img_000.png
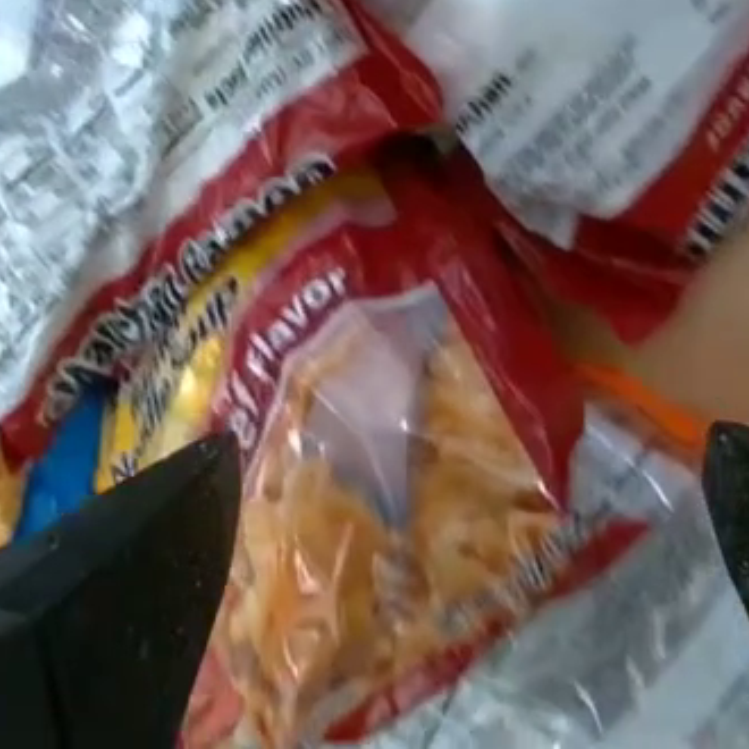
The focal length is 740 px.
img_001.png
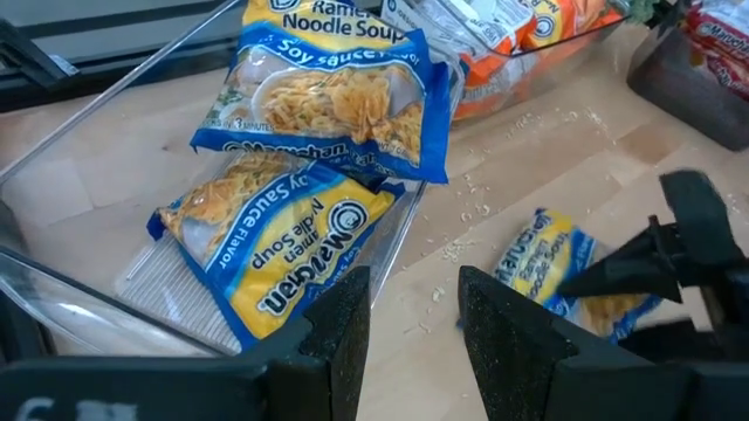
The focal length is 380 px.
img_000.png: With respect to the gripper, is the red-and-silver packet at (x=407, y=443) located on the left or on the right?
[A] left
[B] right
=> A
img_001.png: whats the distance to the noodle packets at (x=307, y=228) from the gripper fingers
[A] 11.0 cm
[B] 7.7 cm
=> A
